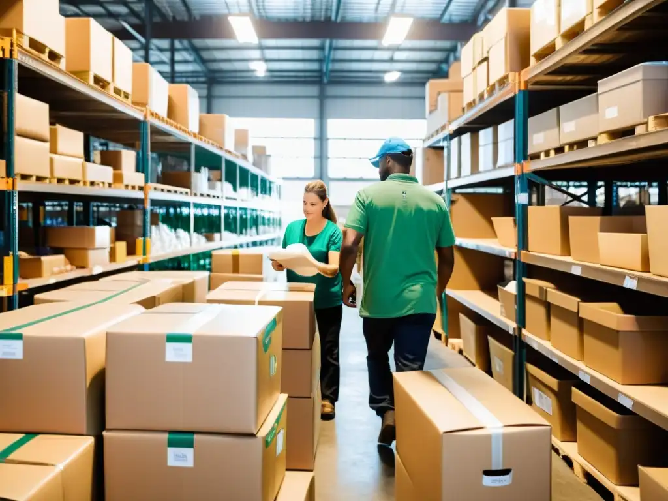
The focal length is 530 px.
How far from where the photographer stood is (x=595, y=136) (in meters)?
3.24

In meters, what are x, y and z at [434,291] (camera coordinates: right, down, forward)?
(0.62, 0.25, 3.22)

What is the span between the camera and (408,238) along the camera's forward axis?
10.4ft

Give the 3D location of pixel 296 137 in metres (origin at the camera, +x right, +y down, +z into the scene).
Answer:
(-1.35, -4.07, 18.89)

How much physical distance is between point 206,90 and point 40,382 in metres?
18.3

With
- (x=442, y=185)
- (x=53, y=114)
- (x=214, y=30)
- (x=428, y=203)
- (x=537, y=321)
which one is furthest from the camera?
(x=214, y=30)

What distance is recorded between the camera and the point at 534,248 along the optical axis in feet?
12.9

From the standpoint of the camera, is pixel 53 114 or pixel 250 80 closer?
pixel 53 114

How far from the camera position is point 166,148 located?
26.6ft

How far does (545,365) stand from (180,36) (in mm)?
11158

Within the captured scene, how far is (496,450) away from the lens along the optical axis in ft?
5.98

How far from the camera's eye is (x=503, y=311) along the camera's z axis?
446cm

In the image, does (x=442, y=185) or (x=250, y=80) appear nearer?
(x=442, y=185)

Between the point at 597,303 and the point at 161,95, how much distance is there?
4.85 meters

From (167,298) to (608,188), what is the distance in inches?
172

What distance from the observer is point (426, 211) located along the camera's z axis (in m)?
3.18

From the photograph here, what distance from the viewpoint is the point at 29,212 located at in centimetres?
1058

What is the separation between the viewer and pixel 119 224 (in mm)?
5793

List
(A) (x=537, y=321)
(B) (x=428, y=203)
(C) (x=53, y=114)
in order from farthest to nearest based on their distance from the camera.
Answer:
(C) (x=53, y=114), (A) (x=537, y=321), (B) (x=428, y=203)

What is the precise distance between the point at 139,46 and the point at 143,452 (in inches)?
565

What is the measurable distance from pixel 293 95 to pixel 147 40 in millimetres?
7638

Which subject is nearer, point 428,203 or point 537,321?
point 428,203

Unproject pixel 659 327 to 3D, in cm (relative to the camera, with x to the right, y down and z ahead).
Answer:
(170, 40, 274)
